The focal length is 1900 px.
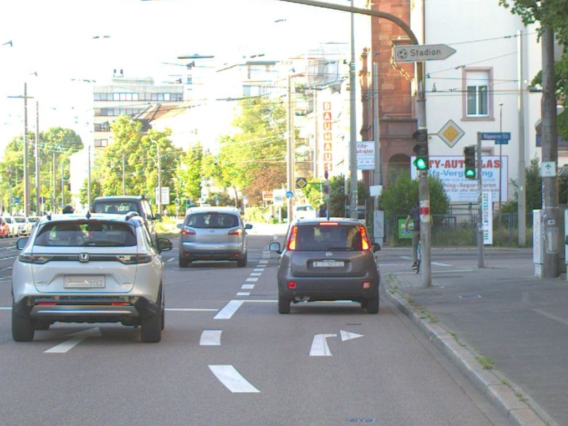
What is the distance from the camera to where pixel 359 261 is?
2928cm

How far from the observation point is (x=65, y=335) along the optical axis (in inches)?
900

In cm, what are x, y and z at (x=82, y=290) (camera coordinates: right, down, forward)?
(-229, 87, 2152)

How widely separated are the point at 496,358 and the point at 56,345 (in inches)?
208

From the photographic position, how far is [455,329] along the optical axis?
23.3 metres

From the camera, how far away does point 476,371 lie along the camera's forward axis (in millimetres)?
18478

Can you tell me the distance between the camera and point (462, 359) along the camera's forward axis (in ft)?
65.5

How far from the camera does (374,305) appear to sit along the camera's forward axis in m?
31.0

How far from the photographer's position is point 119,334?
2320 centimetres

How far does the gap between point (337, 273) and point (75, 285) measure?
8.47 m

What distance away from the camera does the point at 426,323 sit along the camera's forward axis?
2637cm

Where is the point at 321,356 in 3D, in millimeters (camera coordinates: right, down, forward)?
(399, 1512, 20150)

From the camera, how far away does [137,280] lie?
21.6 meters

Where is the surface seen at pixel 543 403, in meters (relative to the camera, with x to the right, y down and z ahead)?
(1.98, 1.45, 14.53)
